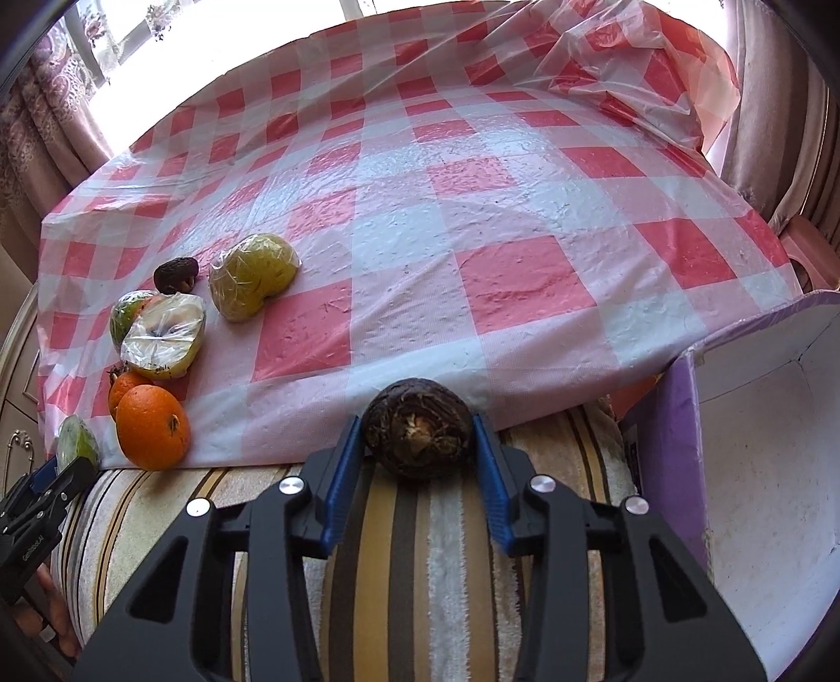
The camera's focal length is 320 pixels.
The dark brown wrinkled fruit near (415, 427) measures 1.5 inches across.
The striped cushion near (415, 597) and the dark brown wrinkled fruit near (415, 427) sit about 2.2 inches from each other.
